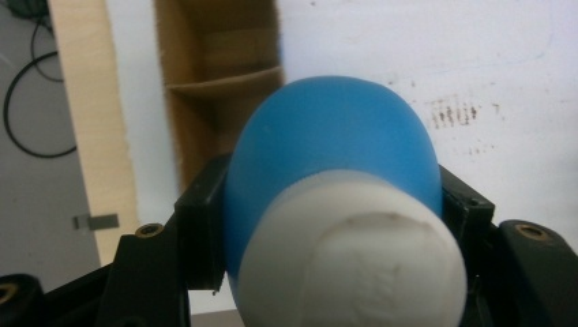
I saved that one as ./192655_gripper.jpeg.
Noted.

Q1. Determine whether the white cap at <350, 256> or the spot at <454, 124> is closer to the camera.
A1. The white cap at <350, 256> is in front.

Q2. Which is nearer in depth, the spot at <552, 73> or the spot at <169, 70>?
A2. I'd say the spot at <169, 70>.

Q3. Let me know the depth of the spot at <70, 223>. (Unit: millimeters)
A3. It's roughly 1076 mm from the lens.

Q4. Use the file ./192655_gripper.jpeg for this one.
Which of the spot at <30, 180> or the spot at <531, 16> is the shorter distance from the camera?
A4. The spot at <531, 16>, I think.

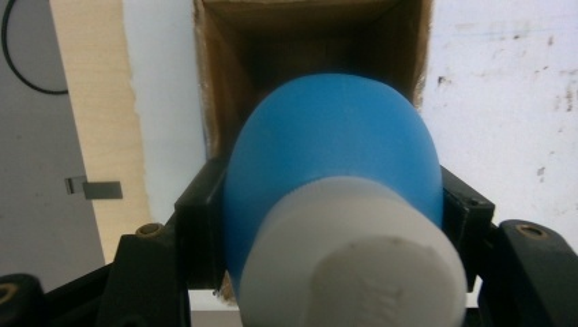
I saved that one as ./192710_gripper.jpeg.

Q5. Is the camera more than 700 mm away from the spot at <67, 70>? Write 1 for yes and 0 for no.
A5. 0

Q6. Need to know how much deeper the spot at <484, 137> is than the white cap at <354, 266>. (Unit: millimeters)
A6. Roughly 245 mm farther from the camera.

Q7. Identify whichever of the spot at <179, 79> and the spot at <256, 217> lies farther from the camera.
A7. I think the spot at <179, 79>.

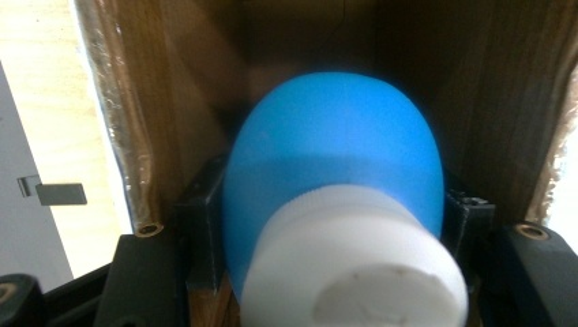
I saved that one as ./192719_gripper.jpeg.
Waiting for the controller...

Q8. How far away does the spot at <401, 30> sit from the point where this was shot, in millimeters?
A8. 161 mm.

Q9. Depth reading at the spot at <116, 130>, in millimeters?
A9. Estimated at 66 mm.

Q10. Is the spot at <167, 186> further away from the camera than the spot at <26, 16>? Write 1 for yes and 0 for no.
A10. 0

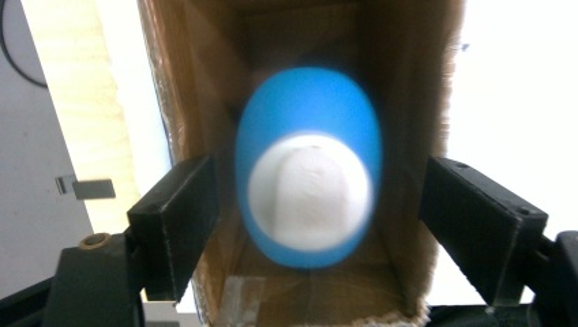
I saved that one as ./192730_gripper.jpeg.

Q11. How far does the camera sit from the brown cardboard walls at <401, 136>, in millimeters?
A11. Its depth is about 139 mm.

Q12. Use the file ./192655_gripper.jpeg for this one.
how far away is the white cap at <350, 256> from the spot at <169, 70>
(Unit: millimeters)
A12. Estimated: 265 mm.

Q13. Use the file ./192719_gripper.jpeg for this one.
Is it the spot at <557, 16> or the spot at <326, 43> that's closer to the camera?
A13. The spot at <557, 16> is nearer the lens.

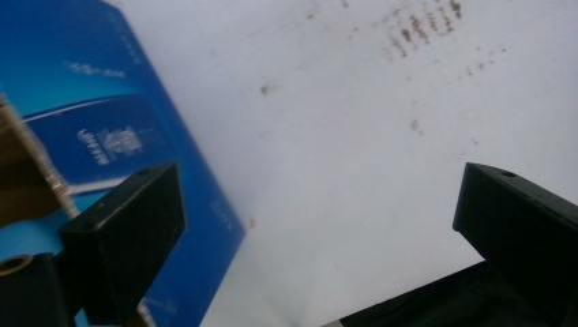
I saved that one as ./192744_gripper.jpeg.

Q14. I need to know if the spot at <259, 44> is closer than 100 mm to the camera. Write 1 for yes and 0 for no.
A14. 0

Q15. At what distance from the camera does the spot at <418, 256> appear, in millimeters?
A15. Somewhere near 305 mm.

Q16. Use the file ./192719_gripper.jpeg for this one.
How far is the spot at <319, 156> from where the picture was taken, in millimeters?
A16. About 72 mm.

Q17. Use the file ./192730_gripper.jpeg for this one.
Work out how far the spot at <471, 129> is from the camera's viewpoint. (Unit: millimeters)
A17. It's roughly 257 mm from the lens.

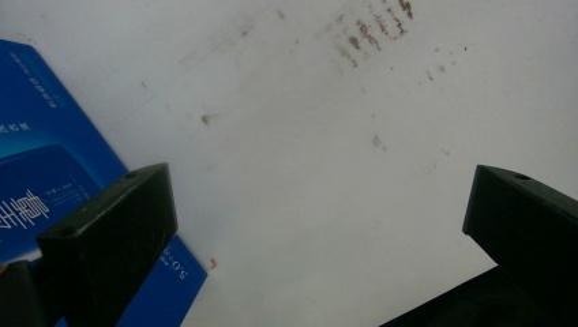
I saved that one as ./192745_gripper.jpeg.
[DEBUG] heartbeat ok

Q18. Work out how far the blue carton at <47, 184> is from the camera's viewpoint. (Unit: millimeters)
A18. It's about 183 mm away.

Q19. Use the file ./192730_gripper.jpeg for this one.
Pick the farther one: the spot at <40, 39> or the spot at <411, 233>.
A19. The spot at <40, 39>, it's more distant.

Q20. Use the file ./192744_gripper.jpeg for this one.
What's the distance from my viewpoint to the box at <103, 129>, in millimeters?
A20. That's 175 mm.

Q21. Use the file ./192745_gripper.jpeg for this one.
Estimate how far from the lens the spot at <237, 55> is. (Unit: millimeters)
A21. The depth is 235 mm.

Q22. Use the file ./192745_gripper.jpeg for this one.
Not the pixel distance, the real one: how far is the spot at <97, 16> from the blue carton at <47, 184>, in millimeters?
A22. That's roughly 138 mm.

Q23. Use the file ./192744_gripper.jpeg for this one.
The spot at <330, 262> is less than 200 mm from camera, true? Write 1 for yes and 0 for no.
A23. 0

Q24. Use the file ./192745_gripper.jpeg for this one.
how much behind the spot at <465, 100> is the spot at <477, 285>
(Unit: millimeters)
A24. About 140 mm further away.

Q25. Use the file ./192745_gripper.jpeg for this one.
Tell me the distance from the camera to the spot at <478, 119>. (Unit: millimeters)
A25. I'd say 240 mm.

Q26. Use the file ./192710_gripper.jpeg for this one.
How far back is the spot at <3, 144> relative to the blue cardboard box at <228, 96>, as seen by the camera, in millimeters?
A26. By about 833 mm.

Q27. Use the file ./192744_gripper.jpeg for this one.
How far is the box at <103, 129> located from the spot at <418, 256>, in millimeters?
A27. That's roughly 302 mm.

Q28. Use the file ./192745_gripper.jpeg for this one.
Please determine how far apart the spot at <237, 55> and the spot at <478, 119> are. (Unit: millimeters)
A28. About 202 mm apart.

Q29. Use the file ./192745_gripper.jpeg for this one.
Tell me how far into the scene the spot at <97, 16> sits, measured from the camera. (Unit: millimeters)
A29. 232 mm from the camera.

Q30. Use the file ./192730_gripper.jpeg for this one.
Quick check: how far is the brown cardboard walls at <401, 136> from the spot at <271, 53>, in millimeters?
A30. Best guess: 155 mm.

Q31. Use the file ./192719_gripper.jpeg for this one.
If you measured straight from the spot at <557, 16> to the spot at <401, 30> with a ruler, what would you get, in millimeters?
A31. It's about 104 mm.

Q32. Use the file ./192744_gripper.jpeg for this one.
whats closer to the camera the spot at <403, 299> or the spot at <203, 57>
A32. Looks like the spot at <203, 57>.

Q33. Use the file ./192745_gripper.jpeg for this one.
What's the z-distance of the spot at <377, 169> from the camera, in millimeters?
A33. I'd say 252 mm.

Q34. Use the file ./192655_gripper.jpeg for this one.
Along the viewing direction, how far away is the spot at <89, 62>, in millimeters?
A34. 404 mm.

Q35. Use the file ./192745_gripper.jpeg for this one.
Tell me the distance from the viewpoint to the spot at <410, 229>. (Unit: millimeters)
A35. 264 mm or so.

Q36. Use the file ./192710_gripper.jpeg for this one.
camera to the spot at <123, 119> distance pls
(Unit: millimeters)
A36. Somewhere near 318 mm.

